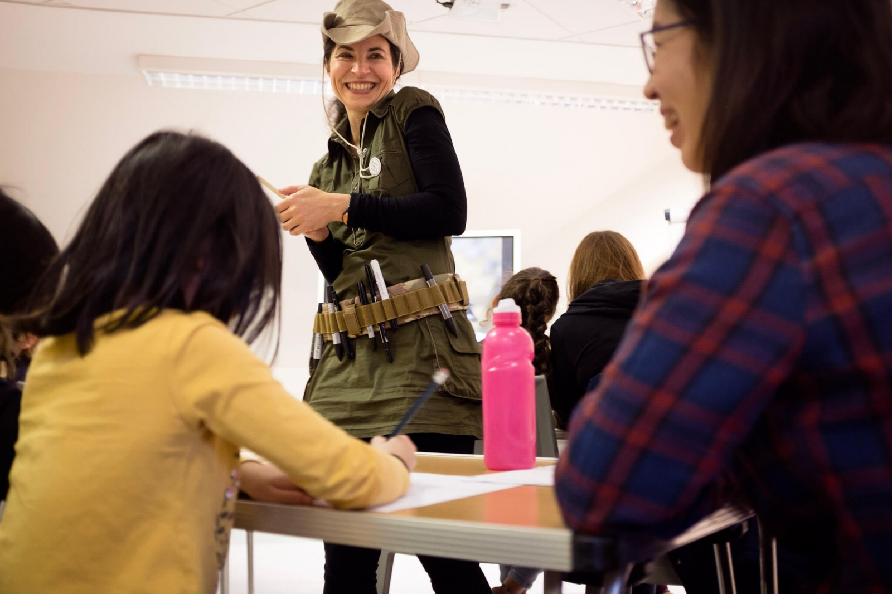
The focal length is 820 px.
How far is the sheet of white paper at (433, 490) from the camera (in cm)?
89.1
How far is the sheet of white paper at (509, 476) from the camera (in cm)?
99.5
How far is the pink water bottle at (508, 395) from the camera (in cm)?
107.0
